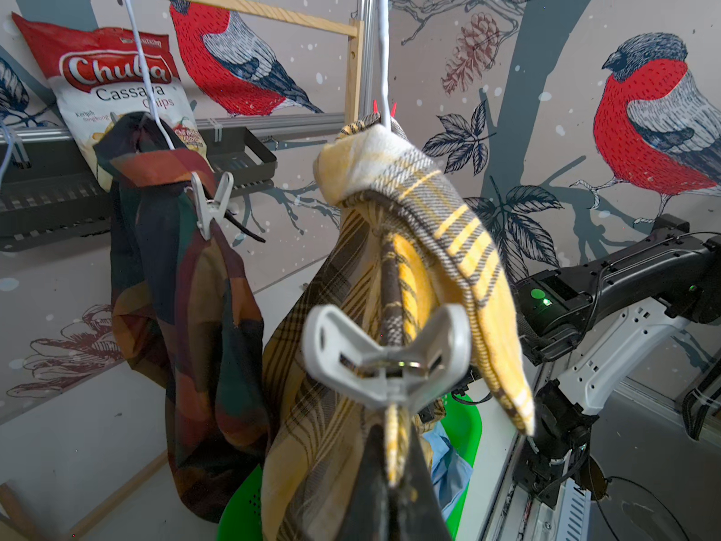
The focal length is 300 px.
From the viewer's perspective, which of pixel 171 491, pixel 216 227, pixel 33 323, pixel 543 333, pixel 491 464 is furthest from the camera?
pixel 33 323

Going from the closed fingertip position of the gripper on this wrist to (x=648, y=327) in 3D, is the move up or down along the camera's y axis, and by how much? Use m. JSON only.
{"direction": "down", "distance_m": 0.023}

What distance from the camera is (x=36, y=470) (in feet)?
1.683

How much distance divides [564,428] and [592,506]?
14.8 cm

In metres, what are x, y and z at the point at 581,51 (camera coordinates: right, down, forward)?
(0.438, -0.405, 0.557)

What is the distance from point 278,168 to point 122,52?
38.8cm

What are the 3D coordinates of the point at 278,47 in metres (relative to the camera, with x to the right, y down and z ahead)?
(-0.185, -0.484, 0.711)

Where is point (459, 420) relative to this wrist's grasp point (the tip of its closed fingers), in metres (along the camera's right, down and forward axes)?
(0.171, 0.201, 0.436)

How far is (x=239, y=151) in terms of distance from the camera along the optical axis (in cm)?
67.1

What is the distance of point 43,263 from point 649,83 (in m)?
1.113

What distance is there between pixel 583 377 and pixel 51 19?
36.26 inches

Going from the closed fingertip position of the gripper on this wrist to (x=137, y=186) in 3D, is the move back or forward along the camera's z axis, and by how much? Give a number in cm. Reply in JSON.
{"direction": "forward", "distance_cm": 18.5}

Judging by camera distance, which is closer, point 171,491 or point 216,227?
point 216,227

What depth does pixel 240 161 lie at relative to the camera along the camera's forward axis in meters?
0.661

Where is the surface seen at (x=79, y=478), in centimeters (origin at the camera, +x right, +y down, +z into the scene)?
(-42.4, 29.6, 50.5)

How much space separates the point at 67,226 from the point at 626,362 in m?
0.780

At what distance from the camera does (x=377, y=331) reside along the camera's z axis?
0.316 feet

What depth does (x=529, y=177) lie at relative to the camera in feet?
2.302

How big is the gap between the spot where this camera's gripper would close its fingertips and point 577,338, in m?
0.292

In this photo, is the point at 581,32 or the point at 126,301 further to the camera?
the point at 581,32

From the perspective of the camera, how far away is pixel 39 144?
1.502 feet

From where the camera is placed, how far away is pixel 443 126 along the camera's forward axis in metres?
0.793

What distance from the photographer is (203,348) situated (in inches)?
12.04

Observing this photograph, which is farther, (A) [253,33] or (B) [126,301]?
(A) [253,33]

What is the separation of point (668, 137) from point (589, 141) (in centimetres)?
12.6

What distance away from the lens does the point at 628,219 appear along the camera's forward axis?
602mm

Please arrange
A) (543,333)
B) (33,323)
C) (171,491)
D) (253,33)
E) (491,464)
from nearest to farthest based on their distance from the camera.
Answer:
(543,333) → (171,491) → (491,464) → (33,323) → (253,33)
